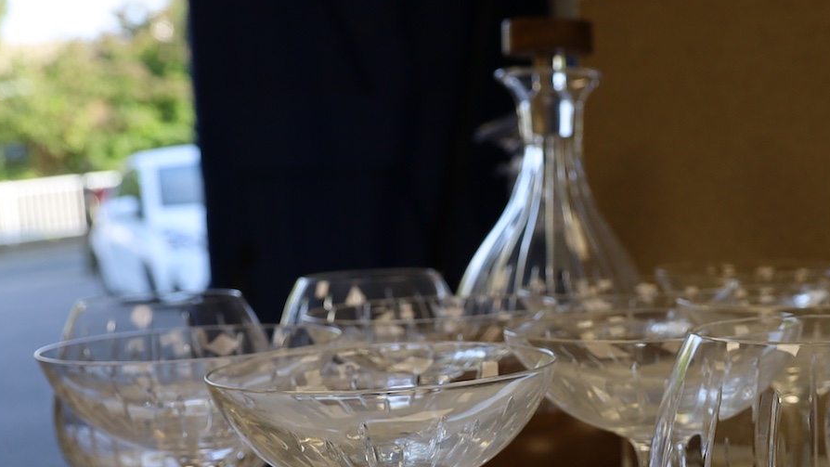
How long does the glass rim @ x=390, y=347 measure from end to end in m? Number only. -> 0.10
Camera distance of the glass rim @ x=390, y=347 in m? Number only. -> 0.56
